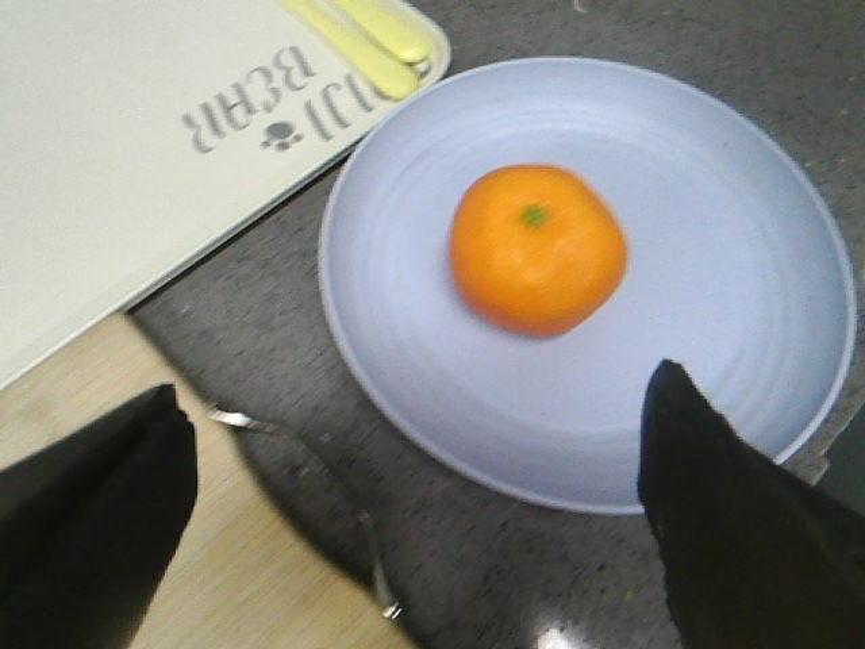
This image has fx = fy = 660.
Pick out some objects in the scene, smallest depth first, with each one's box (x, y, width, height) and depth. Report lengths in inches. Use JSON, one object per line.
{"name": "wooden board", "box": [0, 315, 412, 334], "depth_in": 9.5}
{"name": "orange fruit", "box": [450, 165, 177, 172], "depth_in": 9.9}
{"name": "light blue plate", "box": [319, 58, 537, 456], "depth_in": 12.2}
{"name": "white cutting board", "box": [0, 0, 395, 388], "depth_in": 13.7}
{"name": "yellow plastic utensil", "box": [280, 0, 139, 100], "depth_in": 14.1}
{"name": "yellow plastic utensil", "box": [331, 0, 100, 65], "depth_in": 14.6}

